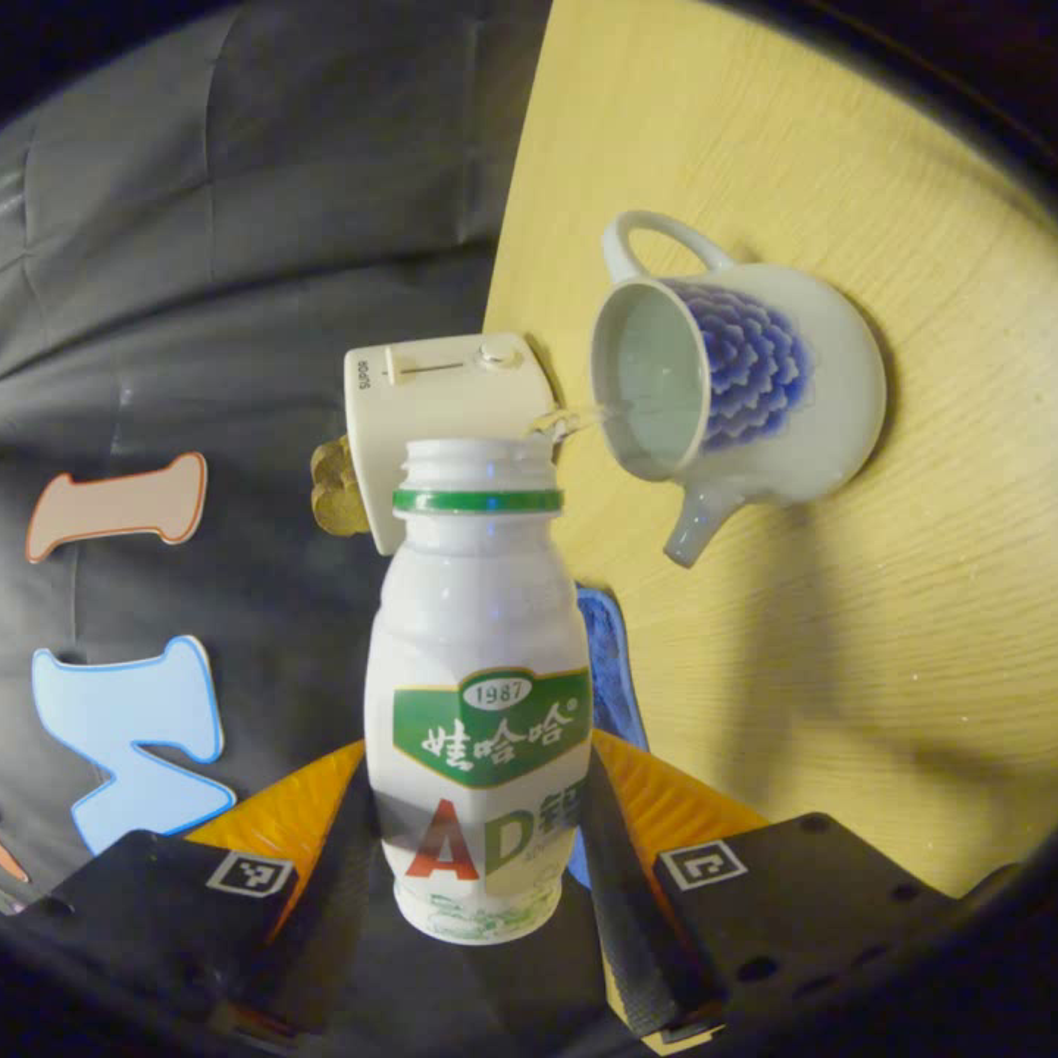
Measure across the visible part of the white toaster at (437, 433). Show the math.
Real size ≈ 16.4 cm
Edge pixels: (351, 457), (554, 402)
Size in the image = √((554 − 351)² + (457 − 402)²) = 210 px
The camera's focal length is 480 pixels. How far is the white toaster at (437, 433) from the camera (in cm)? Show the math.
Distance = focal length × real size ÷ size in the image = 480 × 16.4 ÷ 210 = 37.5 cm
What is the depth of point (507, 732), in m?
0.090
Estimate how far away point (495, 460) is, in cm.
9.6
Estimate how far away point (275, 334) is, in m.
0.598
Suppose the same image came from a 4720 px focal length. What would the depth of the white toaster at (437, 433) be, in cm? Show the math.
Distance = focal length × real size ÷ size in the image = 4720 × 16.4 ÷ 210 = 368.6 cm
